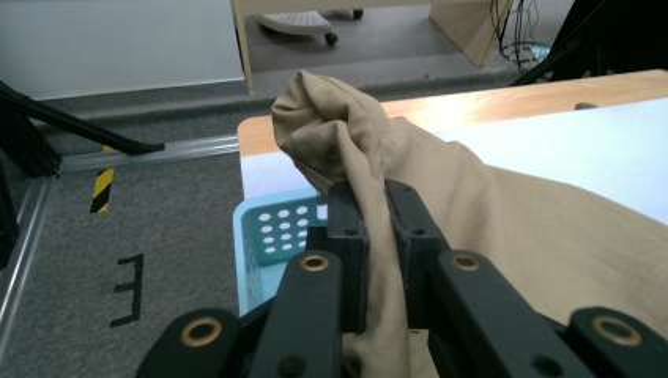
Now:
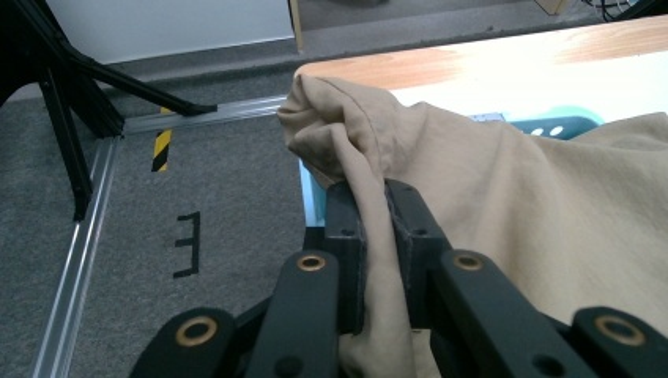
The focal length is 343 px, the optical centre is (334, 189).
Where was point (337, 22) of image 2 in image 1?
[287, 66]
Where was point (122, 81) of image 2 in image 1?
[59, 118]
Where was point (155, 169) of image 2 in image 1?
[94, 210]
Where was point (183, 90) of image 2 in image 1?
[128, 128]
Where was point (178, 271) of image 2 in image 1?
[117, 319]
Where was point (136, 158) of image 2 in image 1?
[73, 198]
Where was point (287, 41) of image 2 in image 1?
[238, 83]
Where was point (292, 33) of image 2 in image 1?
[242, 75]
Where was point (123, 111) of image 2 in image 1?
[60, 149]
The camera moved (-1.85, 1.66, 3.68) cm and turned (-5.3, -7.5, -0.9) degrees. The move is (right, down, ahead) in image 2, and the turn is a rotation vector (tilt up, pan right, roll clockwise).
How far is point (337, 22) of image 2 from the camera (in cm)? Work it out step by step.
Same point in image 1: (287, 66)
Lens distortion: small
With the camera's turn undone = (287, 66) rotated by (5.3, 7.5, 0.9) degrees = (334, 30)
Shift in y = 30 - 22 = 8 px, too small to triangulate
Depth ~ 154.5 cm
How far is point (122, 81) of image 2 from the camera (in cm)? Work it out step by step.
Same point in image 1: (59, 118)
Lens distortion: small
With the camera's turn undone = (59, 118) rotated by (5.3, 7.5, 0.9) degrees = (122, 88)
Shift in y = 88 - 81 = 7 px, too small to triangulate
Depth ~ 108.9 cm
